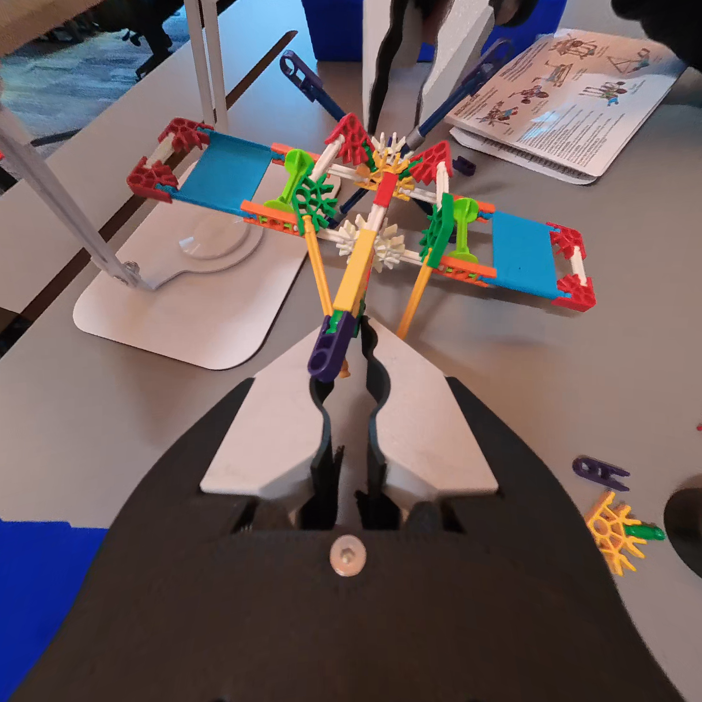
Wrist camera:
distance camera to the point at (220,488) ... 63 millimetres
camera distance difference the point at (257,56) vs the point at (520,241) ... 244 millimetres
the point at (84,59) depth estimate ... 2686 millimetres
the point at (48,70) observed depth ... 2651 millimetres
